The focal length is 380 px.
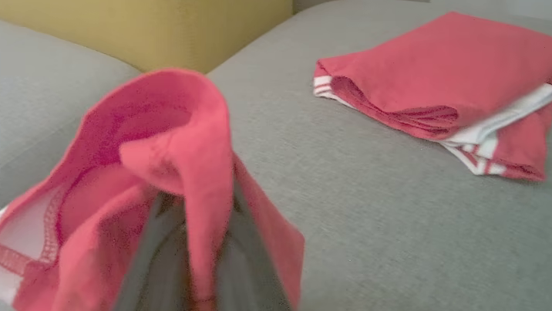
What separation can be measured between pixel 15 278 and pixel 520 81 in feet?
1.240

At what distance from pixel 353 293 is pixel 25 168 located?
0.409m

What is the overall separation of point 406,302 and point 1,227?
0.687 feet

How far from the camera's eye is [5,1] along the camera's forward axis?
31.93 inches

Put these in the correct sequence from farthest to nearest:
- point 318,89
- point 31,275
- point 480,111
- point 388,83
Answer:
point 318,89, point 388,83, point 480,111, point 31,275

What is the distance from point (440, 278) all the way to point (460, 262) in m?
0.018

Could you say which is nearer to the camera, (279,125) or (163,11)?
(279,125)

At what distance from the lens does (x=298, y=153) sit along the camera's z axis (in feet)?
1.060

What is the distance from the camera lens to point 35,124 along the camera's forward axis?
1.471 feet

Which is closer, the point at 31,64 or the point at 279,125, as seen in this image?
the point at 279,125

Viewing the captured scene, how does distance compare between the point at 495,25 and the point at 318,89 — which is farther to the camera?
the point at 495,25

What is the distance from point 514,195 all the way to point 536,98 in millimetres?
104

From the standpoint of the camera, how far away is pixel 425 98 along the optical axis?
328 millimetres

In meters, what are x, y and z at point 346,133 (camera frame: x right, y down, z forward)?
(0.058, -0.019, 0.338)

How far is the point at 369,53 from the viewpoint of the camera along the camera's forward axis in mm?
370

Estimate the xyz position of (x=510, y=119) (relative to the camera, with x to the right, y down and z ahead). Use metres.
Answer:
(0.175, -0.029, 0.319)

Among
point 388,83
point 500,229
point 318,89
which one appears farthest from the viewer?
point 318,89

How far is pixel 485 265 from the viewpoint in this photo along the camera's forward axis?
0.823ft

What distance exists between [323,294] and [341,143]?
5.26 inches

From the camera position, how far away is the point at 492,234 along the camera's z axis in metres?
0.266

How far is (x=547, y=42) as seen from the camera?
0.397 meters

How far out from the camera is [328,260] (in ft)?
0.822

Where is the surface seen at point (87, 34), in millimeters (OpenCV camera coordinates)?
(-362, -235, 661)
